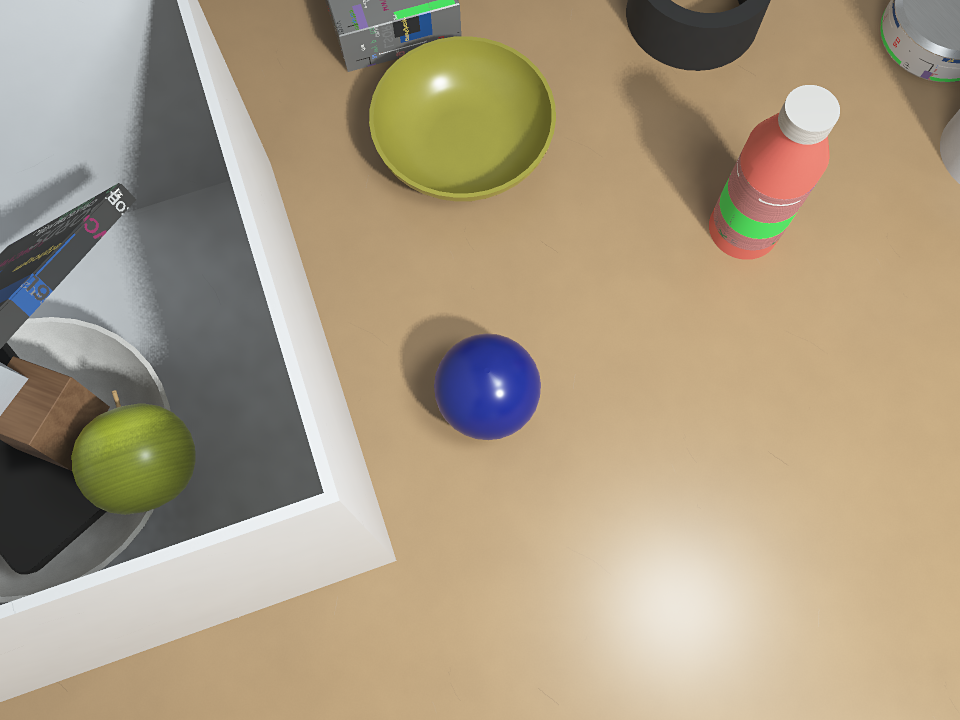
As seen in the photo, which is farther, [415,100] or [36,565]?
[415,100]

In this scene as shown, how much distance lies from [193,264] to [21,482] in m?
0.184

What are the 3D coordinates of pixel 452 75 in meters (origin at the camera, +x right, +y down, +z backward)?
(-0.020, -0.208, -0.664)

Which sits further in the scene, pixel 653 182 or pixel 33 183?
pixel 653 182

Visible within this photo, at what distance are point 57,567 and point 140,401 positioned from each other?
0.110 metres

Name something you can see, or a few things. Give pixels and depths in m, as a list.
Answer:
- ball (487, 386): 0.533 m
- block (48, 413): 0.488 m

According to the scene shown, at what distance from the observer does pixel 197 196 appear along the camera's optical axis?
647 mm

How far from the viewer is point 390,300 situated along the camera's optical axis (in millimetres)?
623

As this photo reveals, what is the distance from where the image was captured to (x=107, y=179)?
60.3 cm

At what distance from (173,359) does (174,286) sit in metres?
0.053

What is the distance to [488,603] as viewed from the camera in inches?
21.95

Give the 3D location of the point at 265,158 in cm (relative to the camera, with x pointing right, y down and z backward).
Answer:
(-14.6, -13.7, -61.8)

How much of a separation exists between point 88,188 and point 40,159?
1.76 inches

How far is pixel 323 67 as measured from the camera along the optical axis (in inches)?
26.92

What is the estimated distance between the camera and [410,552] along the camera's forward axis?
1.864 feet

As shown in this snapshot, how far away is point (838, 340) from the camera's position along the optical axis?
609mm

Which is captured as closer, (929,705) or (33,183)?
(929,705)

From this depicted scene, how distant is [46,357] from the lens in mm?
582
